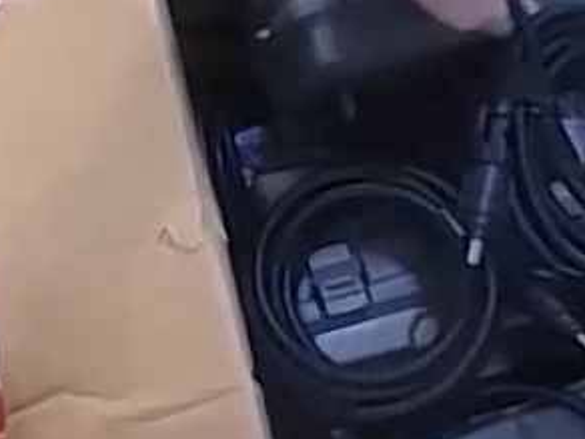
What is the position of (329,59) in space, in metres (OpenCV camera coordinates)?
(0.016, -0.072, 0.504)

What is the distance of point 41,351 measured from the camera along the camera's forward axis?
58.4cm

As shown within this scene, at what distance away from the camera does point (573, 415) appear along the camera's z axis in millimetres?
541

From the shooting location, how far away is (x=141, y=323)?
0.499m

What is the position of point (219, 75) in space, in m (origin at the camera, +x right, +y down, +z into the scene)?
(-0.048, -0.094, 0.732)

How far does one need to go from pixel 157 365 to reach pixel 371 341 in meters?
0.108

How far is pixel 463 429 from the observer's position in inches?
20.84

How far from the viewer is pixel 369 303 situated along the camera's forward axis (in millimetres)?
530

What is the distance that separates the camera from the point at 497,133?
0.467 metres

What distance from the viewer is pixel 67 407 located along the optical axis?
21.74 inches

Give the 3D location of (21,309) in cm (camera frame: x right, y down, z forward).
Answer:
(-14.7, 4.9, 60.5)

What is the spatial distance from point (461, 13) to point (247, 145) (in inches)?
8.23

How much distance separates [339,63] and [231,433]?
0.169m

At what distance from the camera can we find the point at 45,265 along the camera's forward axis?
1.933 feet

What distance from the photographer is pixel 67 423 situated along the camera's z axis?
55.0 centimetres
